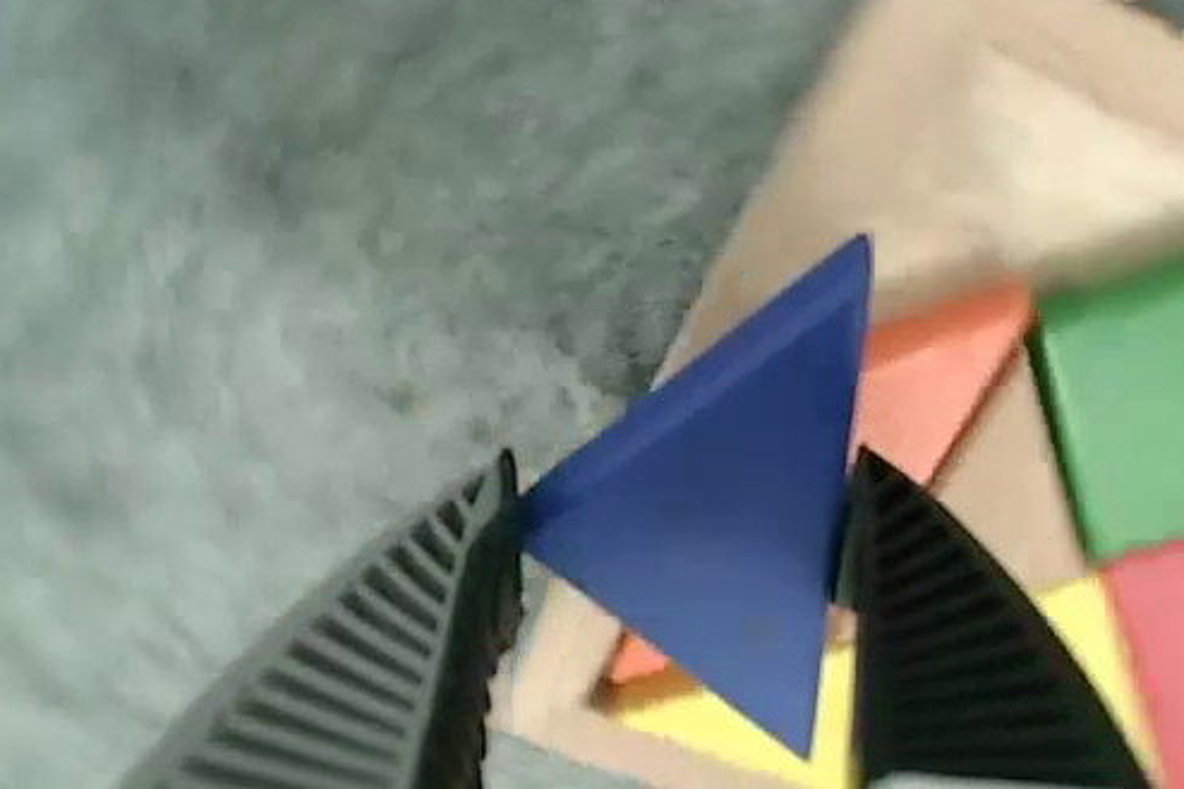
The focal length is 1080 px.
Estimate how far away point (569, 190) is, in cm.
13.3
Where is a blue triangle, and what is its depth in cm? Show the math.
Pixel: (693, 516)
Endpoints: (566, 460), (842, 497)
Apparent span = sqrt((842 - 566)**2 + (497 - 460)**2) = 278 px
Physical span ~ 3.0 cm
Depth = focal length * physical span / apparent span = 1080 * 3.0 / 278 = 11.7 cm
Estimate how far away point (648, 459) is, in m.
0.111
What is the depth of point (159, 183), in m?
0.133
